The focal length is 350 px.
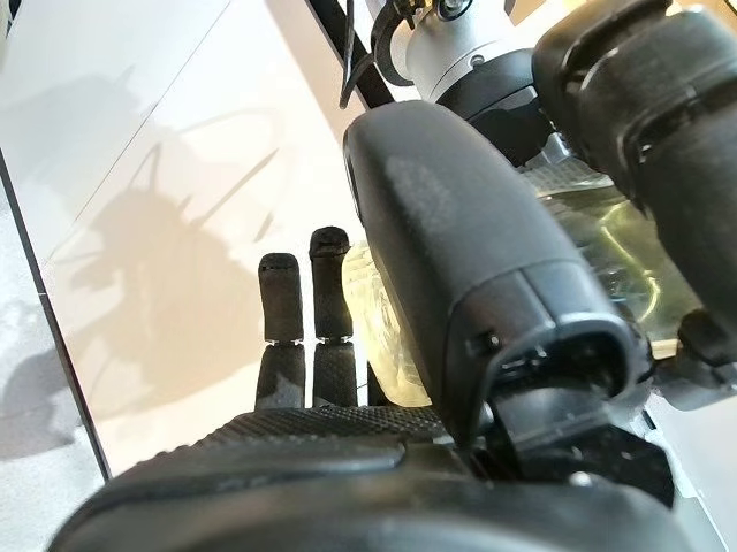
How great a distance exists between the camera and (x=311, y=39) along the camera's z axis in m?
0.33

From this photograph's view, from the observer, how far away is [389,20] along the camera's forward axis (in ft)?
0.56

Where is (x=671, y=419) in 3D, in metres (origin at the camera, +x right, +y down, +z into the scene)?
(0.218, 0.106, 0.248)

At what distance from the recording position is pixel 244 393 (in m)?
0.45

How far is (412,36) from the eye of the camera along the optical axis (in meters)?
0.17

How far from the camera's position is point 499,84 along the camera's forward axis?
5.52 inches

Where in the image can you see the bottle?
(576, 242)

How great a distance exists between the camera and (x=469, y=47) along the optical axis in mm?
147

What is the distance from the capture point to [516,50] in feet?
0.47

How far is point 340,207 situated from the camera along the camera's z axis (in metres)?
0.34
